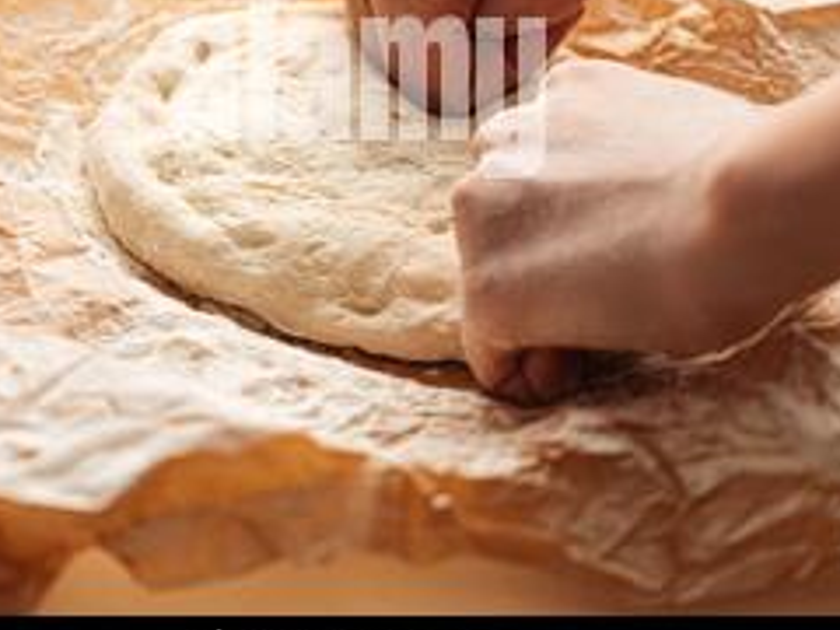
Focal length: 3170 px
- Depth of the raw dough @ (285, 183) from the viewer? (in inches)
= 41.6
